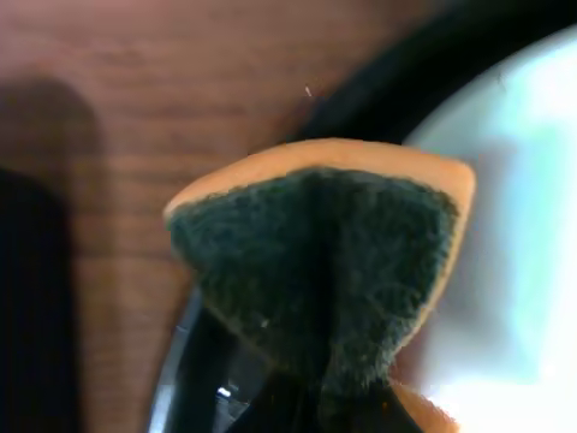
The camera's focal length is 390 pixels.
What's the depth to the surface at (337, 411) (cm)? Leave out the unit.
6.8

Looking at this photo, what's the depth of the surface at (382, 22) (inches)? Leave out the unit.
4.9

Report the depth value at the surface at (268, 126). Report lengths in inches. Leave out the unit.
5.1

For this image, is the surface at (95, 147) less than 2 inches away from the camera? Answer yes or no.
No

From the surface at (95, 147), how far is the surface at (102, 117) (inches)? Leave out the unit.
0.4

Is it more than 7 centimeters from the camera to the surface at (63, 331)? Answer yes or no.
Yes

